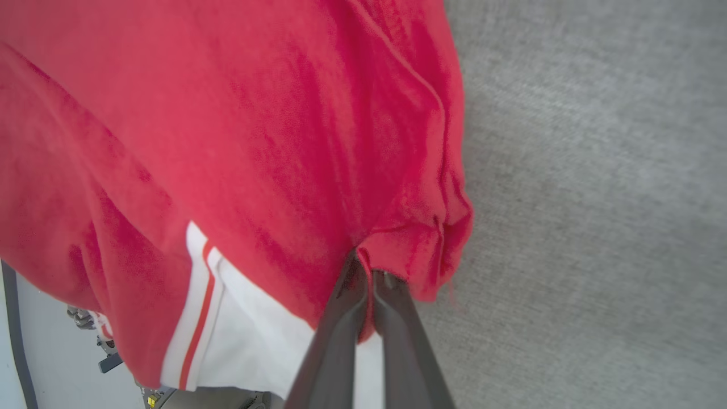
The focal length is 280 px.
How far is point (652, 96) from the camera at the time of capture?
74 mm

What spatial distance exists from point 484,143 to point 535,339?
71mm

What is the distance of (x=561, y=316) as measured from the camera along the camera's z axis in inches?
3.69

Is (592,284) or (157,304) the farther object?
(157,304)

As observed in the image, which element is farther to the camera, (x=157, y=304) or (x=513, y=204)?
(x=157, y=304)

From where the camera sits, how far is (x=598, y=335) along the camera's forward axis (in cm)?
9.2

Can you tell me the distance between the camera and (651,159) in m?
0.077

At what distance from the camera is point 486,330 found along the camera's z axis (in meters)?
0.102

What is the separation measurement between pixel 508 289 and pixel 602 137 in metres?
0.054

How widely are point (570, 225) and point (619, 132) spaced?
30mm

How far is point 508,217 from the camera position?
3.56 inches

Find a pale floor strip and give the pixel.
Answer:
(4, 360)

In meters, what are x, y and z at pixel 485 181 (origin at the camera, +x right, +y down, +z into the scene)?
(0.039, -0.007, 0.089)

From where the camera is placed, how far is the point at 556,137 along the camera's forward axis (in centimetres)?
8.2

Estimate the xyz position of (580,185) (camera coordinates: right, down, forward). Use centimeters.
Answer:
(6.5, -0.6, 8.3)

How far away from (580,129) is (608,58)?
2.0cm

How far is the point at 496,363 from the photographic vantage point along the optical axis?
10.4 centimetres
